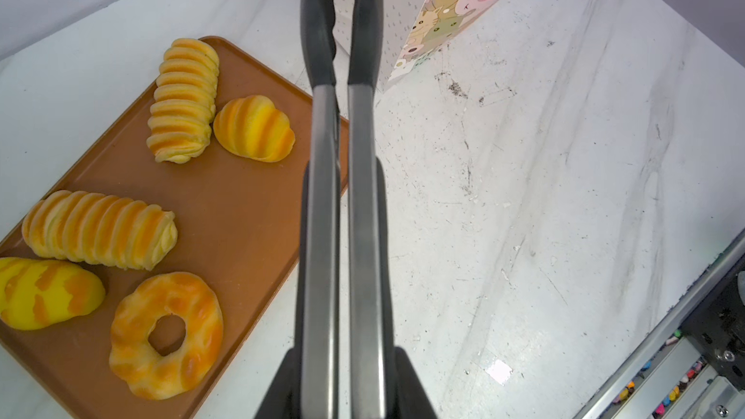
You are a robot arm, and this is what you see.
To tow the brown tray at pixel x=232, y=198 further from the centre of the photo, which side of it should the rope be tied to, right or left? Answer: Left
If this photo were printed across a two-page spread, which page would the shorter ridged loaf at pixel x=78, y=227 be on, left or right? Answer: Left
